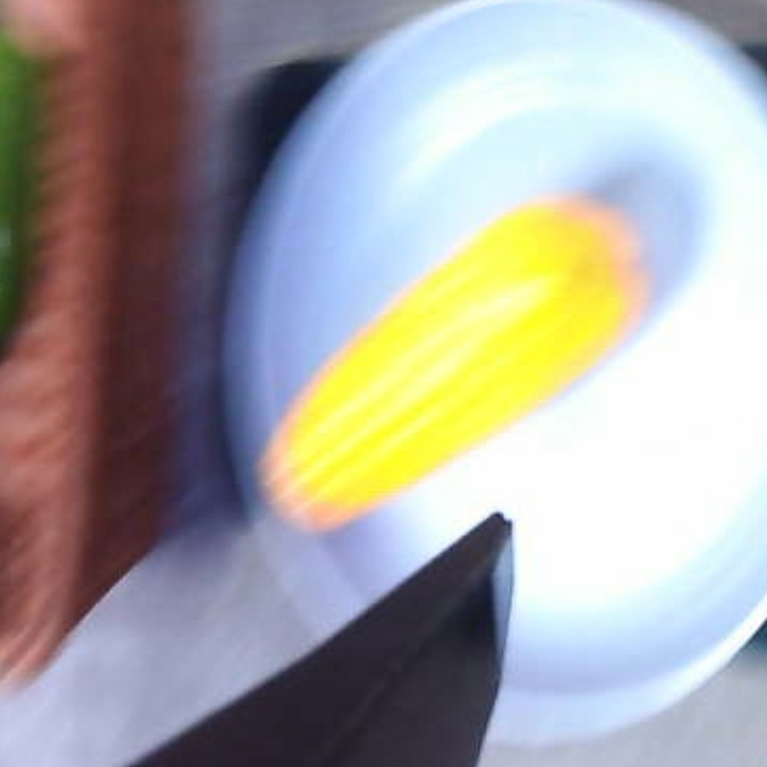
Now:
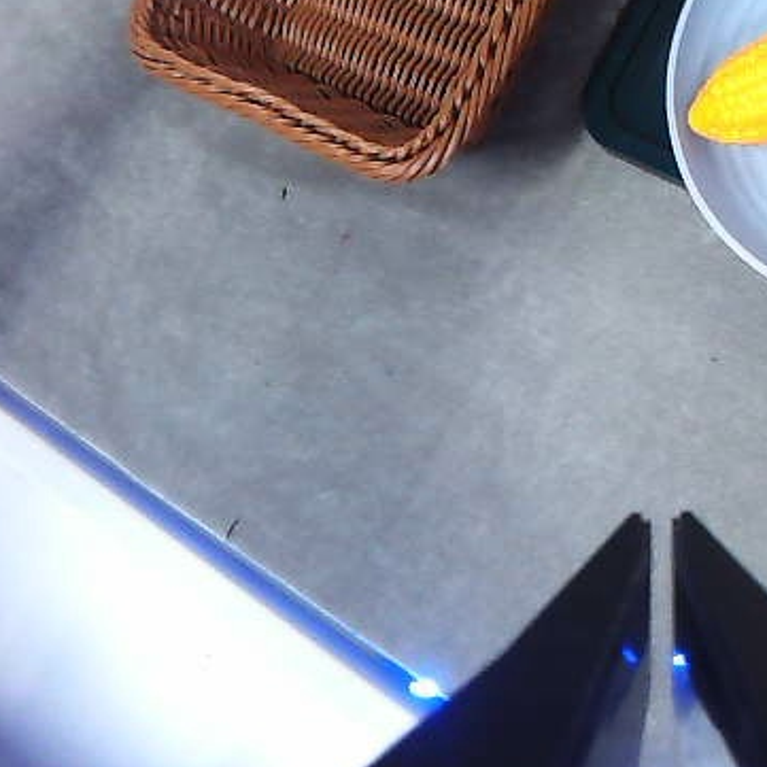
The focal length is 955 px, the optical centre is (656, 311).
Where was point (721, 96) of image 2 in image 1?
[294, 477]
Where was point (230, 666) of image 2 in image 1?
out of view
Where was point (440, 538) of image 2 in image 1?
out of view
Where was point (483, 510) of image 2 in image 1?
out of view
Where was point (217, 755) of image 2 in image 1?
out of view
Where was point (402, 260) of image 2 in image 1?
[138, 693]
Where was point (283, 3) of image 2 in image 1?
out of view
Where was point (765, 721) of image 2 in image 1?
on the gripper
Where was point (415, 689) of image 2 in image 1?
out of view
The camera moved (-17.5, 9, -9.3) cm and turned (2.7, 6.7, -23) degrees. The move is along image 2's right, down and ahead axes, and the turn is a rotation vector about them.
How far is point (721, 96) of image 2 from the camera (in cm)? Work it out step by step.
In image 1: (294, 477)
Lens distortion: small
Corrected for the turn = (294, 477) rotated by (-2.7, -6.7, 23) degrees = (111, 345)
Parallax in x = 111 - 721 = -610 px
Pixels from centre = 111 - 656 = -545 px
Depth = (focal length × move right - pixels from centre × move ahead) / parallax = (955 × (-17.5) - (-545) × (-9.3)) / (-610) = (-16712.5 - 5068.5) / (-610) = -21781 / (-610) = 35.7 cm
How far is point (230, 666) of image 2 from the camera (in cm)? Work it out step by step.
In image 1: out of view, so can't triangulate
Depth ≈ 41.4 cm
